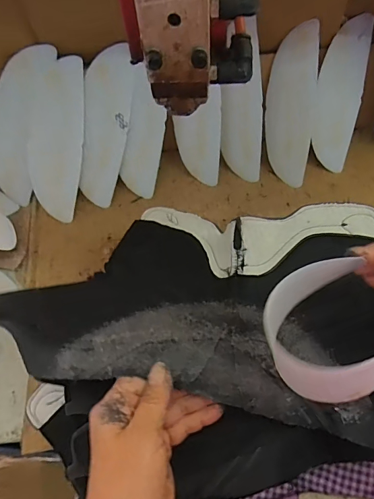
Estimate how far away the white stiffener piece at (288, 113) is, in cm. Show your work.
Endpoints: (306, 20), (294, 188)
True span ≈ 23.9 cm
Apparent span = sqrt((306 - 294)^2 + (188 - 20)^2) = 168 px
Focal length ≈ 390 px
Distance = focal length * true span / apparent span = 390 * 23.9 / 168 = 55.5 cm
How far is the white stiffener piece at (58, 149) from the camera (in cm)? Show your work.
Endpoints: (70, 55), (57, 220)
True span ≈ 22.5 cm
Apparent span = sqrt((70 - 57)^2 + (220 - 55)^2) = 166 px
Distance = focal length * true span / apparent span = 390 * 22.5 / 166 = 52.9 cm
